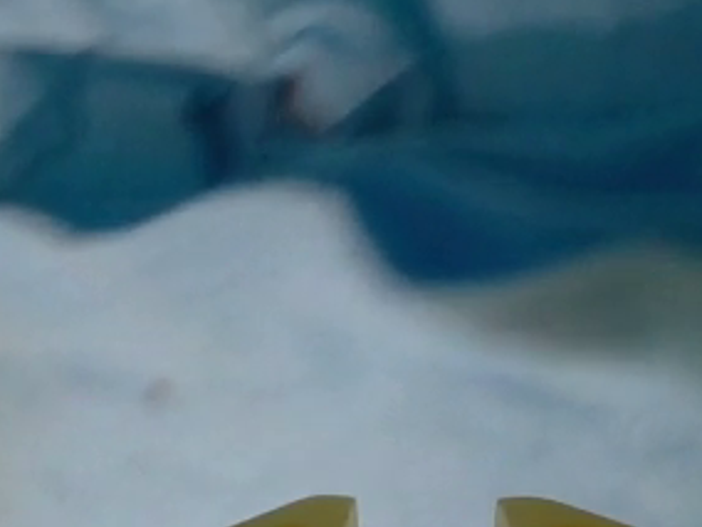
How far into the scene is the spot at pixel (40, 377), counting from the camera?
18.2 cm
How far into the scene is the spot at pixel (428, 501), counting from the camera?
14.6 cm
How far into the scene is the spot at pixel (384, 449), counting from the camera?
14.7 cm
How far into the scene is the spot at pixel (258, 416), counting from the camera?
15.9 cm
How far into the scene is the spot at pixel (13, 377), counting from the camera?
18.6 cm
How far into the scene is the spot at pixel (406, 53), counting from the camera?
11.7 cm
